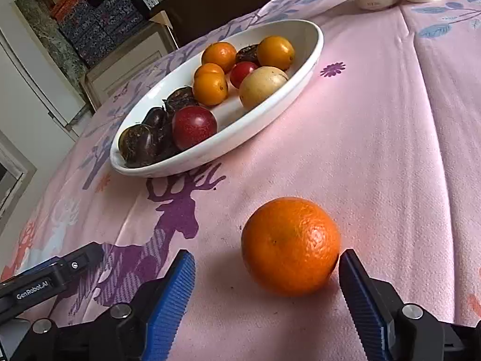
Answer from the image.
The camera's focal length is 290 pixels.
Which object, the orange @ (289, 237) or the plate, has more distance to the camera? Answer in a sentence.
Of the orange @ (289, 237) and the plate, the more remote from the camera is the plate.
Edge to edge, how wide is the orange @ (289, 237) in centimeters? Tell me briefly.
The real-world width of the orange @ (289, 237) is close to 4.2cm.
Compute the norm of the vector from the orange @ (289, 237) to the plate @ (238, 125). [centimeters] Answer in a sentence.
The actual distance between the orange @ (289, 237) and the plate @ (238, 125) is close to 10.1cm.
